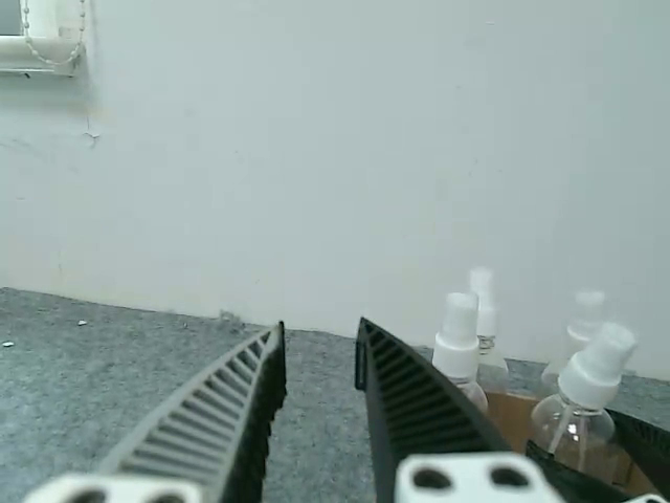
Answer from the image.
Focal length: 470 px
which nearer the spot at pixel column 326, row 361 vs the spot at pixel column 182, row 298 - the spot at pixel column 326, row 361
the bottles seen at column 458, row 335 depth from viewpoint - 0.238 m
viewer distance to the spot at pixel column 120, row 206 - 0.515 m
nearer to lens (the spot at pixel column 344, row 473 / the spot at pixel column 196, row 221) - the spot at pixel column 344, row 473
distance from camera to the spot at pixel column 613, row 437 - 0.241 m
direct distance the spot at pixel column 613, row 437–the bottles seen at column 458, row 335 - 0.095 m
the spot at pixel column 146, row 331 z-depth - 0.497 m
